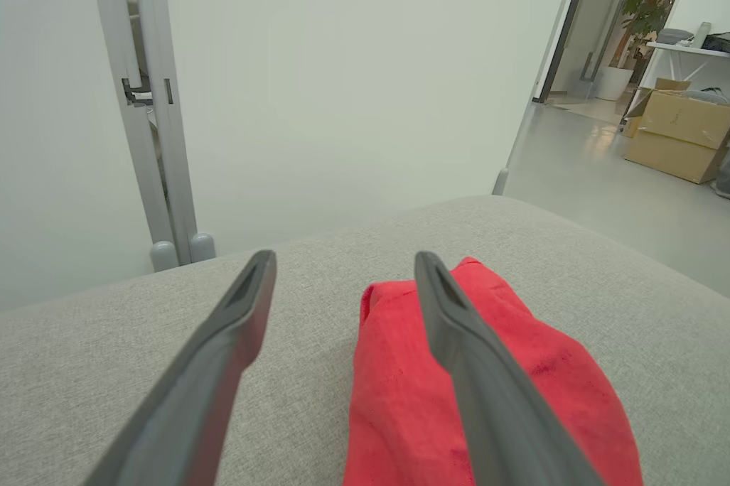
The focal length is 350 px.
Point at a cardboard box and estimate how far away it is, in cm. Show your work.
Location: (686, 130)
Endpoints: (670, 173), (696, 100)
Size in the image = sqrt((696 - 670)**2 + (173 - 100)**2) = 77 px
Real size ~ 49.0 cm
Depth = focal length * real size / size in the image = 350 * 49.0 / 77 = 222.7 cm
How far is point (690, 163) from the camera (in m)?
2.195
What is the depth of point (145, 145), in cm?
51.4
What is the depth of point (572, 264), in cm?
41.2
